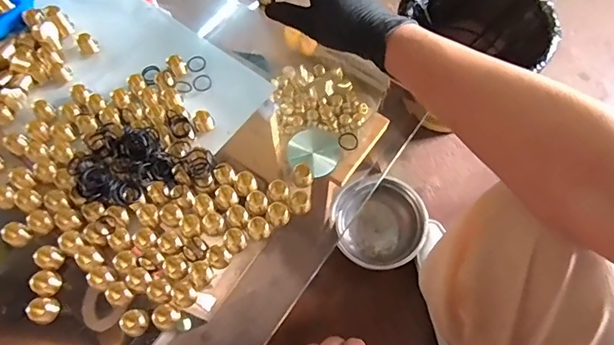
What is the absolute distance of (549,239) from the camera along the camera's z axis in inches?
15.07

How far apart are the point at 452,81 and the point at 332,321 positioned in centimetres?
55.6

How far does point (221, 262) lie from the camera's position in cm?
39.3

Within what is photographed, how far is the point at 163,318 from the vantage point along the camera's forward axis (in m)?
0.378

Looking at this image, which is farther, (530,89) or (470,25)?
(470,25)

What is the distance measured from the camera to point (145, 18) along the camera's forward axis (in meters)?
0.517

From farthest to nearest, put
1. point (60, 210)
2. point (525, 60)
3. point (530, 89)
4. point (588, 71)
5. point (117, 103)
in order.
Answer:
point (588, 71) → point (525, 60) → point (117, 103) → point (60, 210) → point (530, 89)

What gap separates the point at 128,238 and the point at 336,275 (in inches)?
19.92

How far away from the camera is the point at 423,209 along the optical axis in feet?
2.884

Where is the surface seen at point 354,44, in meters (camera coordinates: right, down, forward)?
(0.048, -0.131, 0.465)

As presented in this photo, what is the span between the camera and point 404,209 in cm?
90.7

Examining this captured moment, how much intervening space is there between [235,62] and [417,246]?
0.543 meters

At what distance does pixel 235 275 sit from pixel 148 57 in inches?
19.82

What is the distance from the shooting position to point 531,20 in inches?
34.58

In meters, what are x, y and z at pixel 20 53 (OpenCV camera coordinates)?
(-0.299, -0.123, 0.472)

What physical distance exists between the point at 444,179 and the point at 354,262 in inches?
10.77

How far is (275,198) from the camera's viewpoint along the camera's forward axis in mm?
415

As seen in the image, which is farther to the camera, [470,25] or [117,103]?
[470,25]

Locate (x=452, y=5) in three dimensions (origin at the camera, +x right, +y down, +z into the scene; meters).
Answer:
(0.315, -0.362, 0.980)

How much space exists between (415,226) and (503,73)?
1.829 feet

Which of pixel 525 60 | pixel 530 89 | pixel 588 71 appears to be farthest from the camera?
pixel 588 71

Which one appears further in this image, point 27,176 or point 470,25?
point 470,25

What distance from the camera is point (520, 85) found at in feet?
1.191
